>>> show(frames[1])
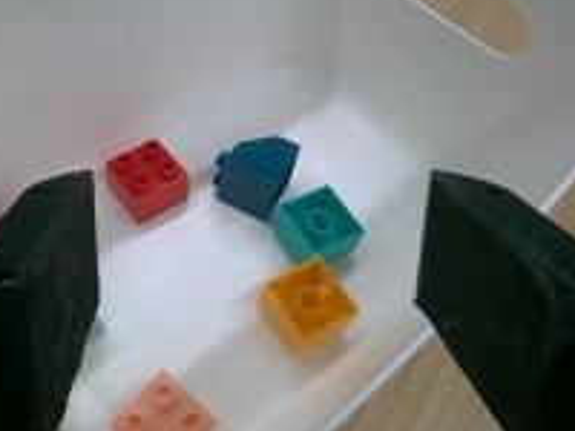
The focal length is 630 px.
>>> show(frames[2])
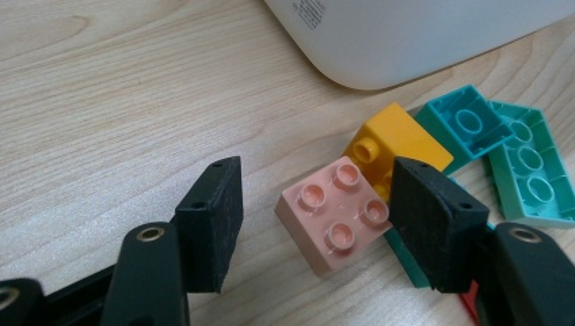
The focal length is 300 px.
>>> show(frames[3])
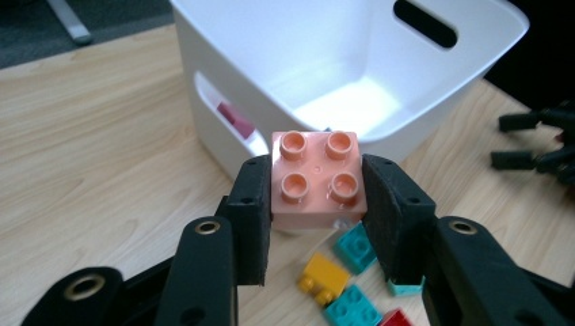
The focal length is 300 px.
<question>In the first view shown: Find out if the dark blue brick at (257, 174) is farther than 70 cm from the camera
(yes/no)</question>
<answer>No.</answer>
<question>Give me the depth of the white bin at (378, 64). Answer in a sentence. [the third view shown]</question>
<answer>The white bin at (378, 64) has a depth from the camera of 38 cm.</answer>
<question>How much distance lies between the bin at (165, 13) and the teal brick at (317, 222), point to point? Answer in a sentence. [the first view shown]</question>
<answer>The teal brick at (317, 222) lies at a distance from the bin at (165, 13) of about 13 cm.</answer>
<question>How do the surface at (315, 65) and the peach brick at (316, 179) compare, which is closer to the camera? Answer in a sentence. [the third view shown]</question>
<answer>Between the surface at (315, 65) and the peach brick at (316, 179), the one closer to the camera is the peach brick at (316, 179).</answer>
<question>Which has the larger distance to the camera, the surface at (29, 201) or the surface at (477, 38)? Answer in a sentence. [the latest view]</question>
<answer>Checking the surface at (29, 201) against the surface at (477, 38), the farther from the camera turns out to be the surface at (477, 38).</answer>
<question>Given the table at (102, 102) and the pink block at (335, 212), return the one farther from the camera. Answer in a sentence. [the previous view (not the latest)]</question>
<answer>Depth comparison of the table at (102, 102) and the pink block at (335, 212): the farther is the table.</answer>
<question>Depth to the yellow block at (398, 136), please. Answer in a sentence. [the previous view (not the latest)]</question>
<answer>From where the picture was taken, the yellow block at (398, 136) is about 11 cm away.</answer>
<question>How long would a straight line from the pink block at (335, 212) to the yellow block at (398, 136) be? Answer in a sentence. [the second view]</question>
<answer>Measured in 3D, the distance from the pink block at (335, 212) to the yellow block at (398, 136) is 4 cm.</answer>
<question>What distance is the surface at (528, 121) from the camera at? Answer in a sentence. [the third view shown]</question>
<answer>Judging by eye, the surface at (528, 121) is 37 cm from the camera.</answer>
